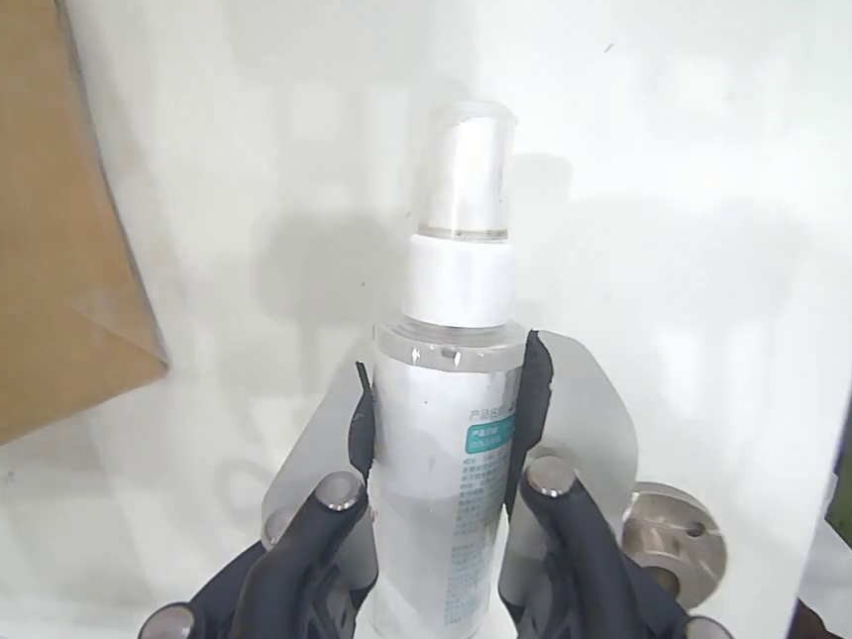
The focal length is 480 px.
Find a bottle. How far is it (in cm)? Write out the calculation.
Position in the image: (448, 362)
Opposite edges: (374, 366), (517, 386)
Apparent span = √((517 - 374)² + (386 - 366)²) = 144 px
True span ≈ 3.5 cm
Distance = focal length · true span / apparent span = 480 · 3.5 / 144 = 11.7 cm
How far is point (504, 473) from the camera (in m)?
0.125
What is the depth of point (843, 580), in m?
0.780
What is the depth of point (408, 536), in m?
0.127
